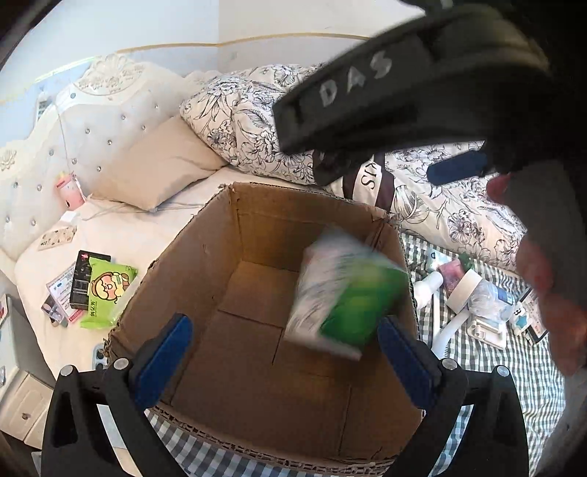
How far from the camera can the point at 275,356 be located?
268mm

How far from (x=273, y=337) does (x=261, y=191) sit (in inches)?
7.60

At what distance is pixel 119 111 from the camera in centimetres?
62.6

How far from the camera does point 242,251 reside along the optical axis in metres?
0.36

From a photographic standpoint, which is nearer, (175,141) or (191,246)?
(191,246)

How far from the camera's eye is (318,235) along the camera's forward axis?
0.31 meters

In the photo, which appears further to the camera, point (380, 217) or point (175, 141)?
point (175, 141)

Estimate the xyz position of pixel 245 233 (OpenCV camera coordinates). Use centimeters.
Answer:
(-6.1, -2.6, 34.0)

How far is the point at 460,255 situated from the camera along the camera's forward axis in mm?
387

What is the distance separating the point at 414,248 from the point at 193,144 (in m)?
0.69

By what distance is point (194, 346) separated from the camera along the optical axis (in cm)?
25.9

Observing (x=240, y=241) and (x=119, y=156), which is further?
(x=119, y=156)

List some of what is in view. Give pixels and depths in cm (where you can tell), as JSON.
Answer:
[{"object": "green snack packet", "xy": [106, 290], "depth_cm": 28.7}, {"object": "tape roll", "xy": [464, 290], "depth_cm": 27.9}, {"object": "open cardboard box", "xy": [191, 264], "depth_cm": 23.4}, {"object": "white bottle", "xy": [427, 290], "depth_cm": 32.3}, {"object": "plastic bottle", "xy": [492, 301]}]

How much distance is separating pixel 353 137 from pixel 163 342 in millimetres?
103

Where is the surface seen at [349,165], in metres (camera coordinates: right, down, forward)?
(0.028, -0.037, 0.091)

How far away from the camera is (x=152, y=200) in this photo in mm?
466

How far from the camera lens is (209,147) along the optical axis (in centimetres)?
65.2

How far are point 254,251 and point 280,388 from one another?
21.1 cm
